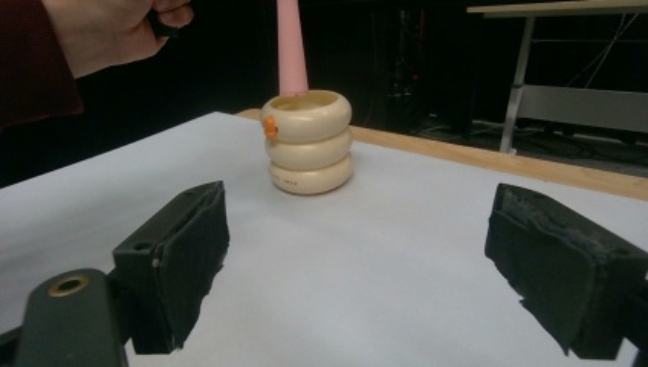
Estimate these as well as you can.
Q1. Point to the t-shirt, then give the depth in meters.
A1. No t-shirt in view, so I can't say.

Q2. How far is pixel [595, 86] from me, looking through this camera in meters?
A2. 1.485 m.

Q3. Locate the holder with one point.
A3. [307, 144]

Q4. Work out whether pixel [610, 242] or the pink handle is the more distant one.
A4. The pink handle.

